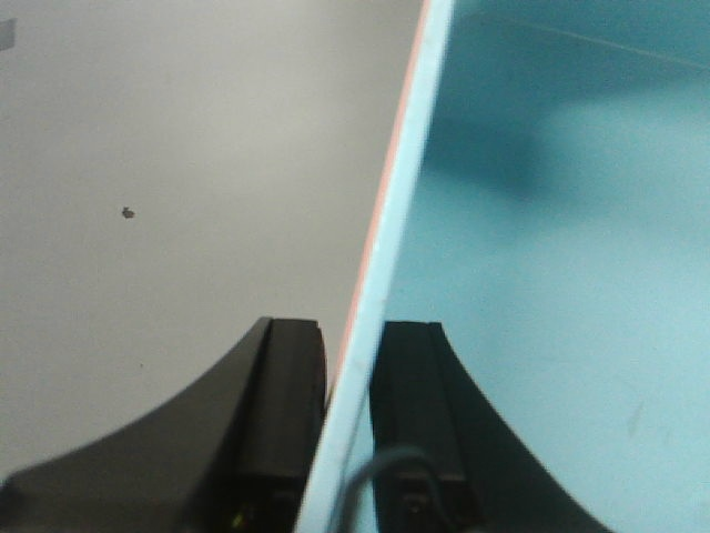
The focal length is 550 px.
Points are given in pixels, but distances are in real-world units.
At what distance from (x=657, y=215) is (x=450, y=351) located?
13.3 centimetres

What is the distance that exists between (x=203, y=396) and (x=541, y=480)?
0.050 meters

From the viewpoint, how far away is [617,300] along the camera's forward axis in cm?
19.6

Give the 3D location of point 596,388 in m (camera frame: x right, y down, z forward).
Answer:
(0.090, 0.052, 0.196)

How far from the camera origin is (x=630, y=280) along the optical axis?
19.6 centimetres

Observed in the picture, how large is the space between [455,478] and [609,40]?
7.26 inches

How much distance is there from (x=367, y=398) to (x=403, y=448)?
26 mm

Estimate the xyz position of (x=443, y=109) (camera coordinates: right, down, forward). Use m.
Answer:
(0.040, -0.052, 0.216)

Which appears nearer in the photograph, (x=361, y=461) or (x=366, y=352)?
(x=366, y=352)

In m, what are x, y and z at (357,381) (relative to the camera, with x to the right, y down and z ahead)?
(0.003, 0.023, 0.093)

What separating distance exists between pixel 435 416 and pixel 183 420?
0.122ft

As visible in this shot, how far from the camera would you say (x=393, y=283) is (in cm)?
21.0

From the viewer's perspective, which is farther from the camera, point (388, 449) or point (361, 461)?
point (361, 461)

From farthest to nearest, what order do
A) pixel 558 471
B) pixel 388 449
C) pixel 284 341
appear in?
pixel 558 471 > pixel 284 341 > pixel 388 449

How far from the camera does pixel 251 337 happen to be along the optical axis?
111mm

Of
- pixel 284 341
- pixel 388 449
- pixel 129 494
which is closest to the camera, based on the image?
pixel 129 494

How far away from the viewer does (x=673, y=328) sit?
0.193 m

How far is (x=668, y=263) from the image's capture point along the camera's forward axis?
0.637 feet

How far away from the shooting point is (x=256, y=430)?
0.084m

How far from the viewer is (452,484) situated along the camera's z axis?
0.233ft

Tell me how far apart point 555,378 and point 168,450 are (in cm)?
16.2

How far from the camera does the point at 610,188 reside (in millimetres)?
199

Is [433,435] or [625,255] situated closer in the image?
[433,435]
